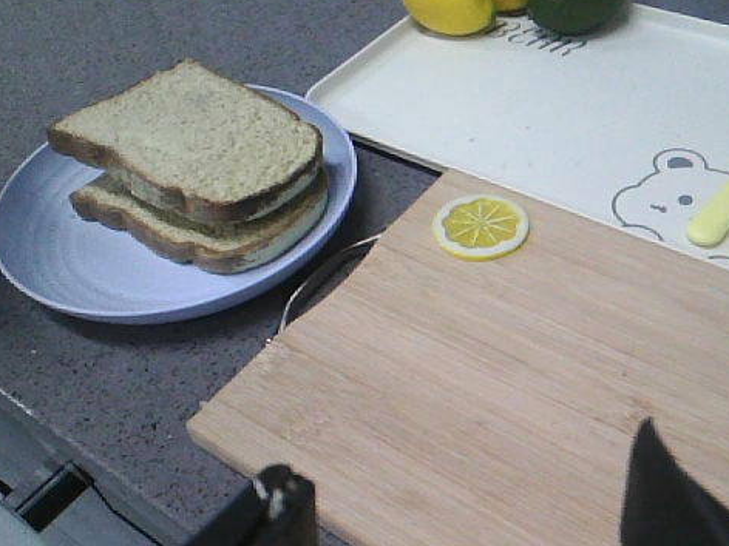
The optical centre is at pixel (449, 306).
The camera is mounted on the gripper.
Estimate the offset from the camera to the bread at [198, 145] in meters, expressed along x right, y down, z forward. (-0.152, -0.097, 0.464)
